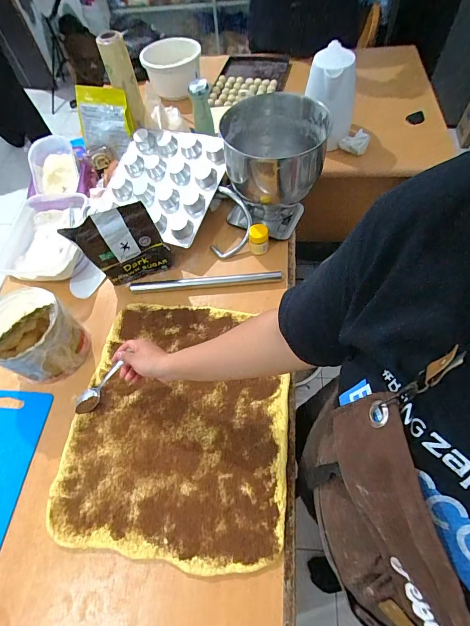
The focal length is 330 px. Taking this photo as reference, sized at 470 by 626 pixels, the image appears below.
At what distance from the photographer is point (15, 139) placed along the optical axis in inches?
75.99

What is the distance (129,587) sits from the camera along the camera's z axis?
19.86 inches

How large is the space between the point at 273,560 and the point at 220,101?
48.65 inches

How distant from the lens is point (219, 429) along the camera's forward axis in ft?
1.973

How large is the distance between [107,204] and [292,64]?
0.885m

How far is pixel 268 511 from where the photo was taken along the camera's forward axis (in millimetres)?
534

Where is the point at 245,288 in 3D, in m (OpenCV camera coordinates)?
(0.024, -0.056, 0.755)

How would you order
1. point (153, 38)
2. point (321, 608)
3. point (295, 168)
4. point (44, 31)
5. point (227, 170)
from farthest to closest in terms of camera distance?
point (44, 31), point (153, 38), point (321, 608), point (227, 170), point (295, 168)

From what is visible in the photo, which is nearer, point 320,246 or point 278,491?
point 278,491

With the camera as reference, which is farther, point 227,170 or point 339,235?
point 339,235

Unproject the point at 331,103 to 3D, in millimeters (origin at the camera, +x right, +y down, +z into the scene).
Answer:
(249, -541, 856)

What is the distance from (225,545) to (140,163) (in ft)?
2.801

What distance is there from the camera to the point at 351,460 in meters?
0.257

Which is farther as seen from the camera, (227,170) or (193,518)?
(227,170)

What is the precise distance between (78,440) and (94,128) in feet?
2.564

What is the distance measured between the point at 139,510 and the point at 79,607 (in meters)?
0.147

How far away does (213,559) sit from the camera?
1.666ft

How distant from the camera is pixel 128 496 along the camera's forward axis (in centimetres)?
56.3

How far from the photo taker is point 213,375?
20.54 inches

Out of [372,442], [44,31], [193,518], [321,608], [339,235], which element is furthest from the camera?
[44,31]

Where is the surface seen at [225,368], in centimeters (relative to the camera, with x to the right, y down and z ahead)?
(-1.4, 8.4, 50.1)

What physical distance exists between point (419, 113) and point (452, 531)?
1.211 m

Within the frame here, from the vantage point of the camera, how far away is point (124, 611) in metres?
0.492
